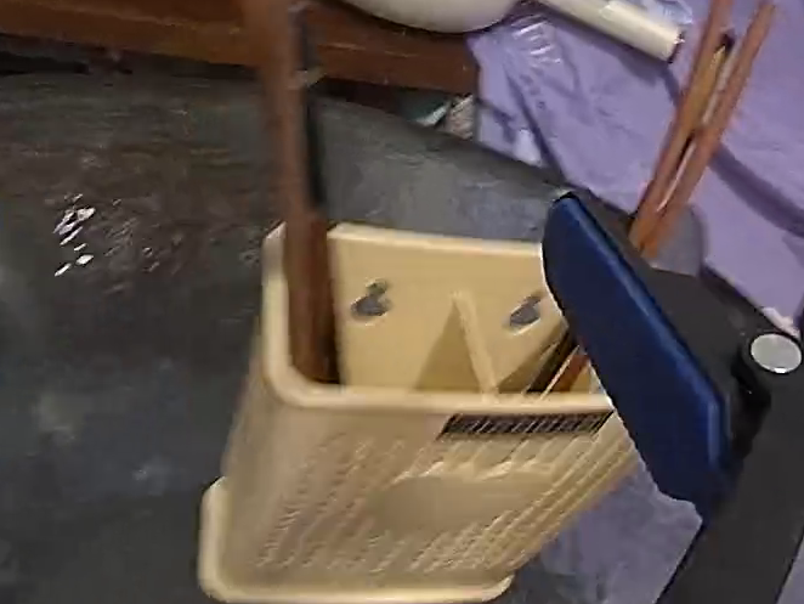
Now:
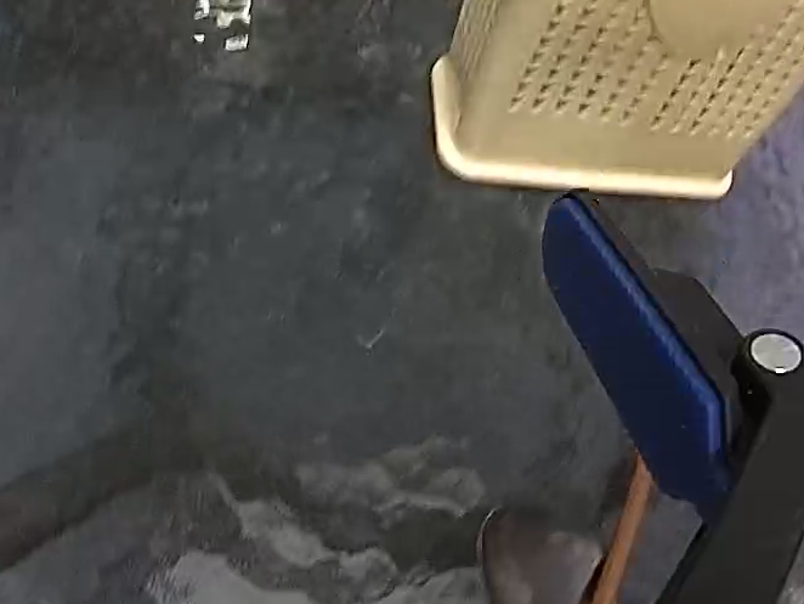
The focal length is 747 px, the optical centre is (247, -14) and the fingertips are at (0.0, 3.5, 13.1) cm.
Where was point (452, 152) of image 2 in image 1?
[214, 579]
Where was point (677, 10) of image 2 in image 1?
[411, 513]
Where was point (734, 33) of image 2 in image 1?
[480, 515]
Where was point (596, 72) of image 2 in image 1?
[338, 545]
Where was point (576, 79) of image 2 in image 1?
[318, 549]
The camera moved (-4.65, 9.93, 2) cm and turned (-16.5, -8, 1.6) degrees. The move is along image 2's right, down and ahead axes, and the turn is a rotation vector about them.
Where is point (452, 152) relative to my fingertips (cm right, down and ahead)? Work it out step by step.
Same point in image 1: (214, 579)
Lens distortion: too large to triangulate
Depth ≈ 26.4 cm
Right of the camera ≈ 7.6 cm
Down from the camera ≈ 6.1 cm
Offset = (right, down, depth) - fingertips = (7.6, 6.1, 26.4) - (0.0, 3.5, 13.1) = (7.6, 2.6, 13.3) cm
Would closing now pinch that exact spot? no
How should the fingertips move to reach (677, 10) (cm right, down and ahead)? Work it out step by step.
Same point in image 1: (411, 513)
Lens distortion: too large to triangulate
Depth ≈ 20.1 cm
Right of the camera ≈ 13.1 cm
Down from the camera ≈ 0.7 cm
Offset = (right, down, depth) - fingertips = (13.1, 0.7, 20.1) - (0.0, 3.5, 13.1) = (13.1, -2.8, 7.0) cm
Would closing now pinch that exact spot? no
